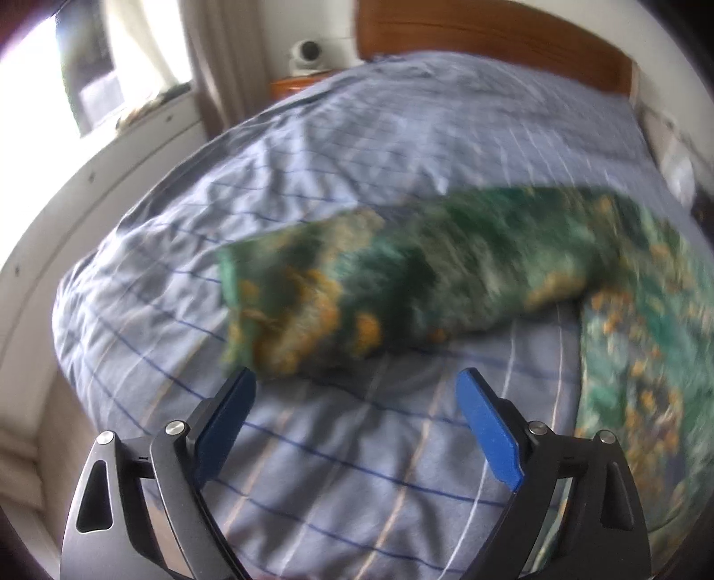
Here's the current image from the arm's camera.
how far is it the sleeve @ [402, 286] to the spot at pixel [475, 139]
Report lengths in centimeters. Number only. 40.3
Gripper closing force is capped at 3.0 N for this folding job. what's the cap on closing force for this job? The closing force is capped at 3.0 N.
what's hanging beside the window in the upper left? A light-coloured curtain
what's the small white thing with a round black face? It looks like a small camera
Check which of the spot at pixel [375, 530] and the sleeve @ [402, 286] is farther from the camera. sleeve @ [402, 286]
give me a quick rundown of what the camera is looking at The view is of a bedroom, with a long-sleeved patterned garment laid out on a bed. Two gripper fingers reach in from the bottom of the frame, and there's a bright window on the left.
